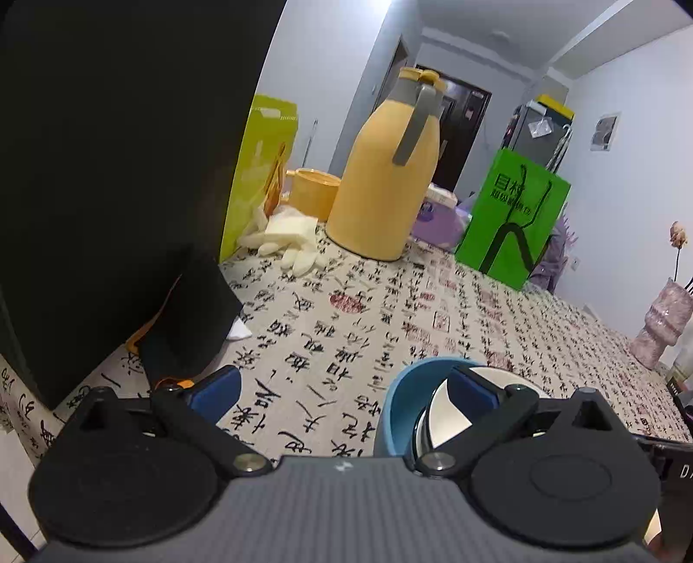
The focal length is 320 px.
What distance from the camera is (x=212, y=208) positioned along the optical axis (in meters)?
0.298

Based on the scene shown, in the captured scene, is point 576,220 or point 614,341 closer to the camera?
point 614,341

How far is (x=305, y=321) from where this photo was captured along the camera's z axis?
0.338 metres

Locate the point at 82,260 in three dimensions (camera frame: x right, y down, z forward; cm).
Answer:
(-16.2, -1.7, 15.1)

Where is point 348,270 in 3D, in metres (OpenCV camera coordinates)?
(0.005, -0.025, 0.461)

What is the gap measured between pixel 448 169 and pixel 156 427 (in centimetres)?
507.0

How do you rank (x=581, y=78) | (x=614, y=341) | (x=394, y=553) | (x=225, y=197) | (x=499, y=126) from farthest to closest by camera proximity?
(x=499, y=126) > (x=581, y=78) > (x=614, y=341) > (x=225, y=197) > (x=394, y=553)

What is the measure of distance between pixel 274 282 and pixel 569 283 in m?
2.123

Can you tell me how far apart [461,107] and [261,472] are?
16.963ft

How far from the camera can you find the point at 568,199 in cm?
219.5

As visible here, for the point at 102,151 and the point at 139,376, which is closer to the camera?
the point at 102,151

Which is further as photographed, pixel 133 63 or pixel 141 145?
pixel 141 145

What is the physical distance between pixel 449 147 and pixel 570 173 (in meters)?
2.420

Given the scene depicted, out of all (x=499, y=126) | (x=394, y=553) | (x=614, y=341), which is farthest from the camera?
(x=499, y=126)

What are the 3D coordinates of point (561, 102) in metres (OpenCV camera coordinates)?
(2.529, -2.176, 2.700)

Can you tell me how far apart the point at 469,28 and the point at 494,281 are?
4259 mm

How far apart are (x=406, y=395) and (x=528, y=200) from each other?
0.581 meters

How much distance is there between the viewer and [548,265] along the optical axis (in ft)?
3.958

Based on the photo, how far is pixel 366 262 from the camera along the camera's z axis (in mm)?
513

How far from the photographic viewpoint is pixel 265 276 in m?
0.384

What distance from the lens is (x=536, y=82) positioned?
3057 mm

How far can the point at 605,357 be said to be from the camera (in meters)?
0.532

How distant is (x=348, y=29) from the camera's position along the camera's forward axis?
2.194 m
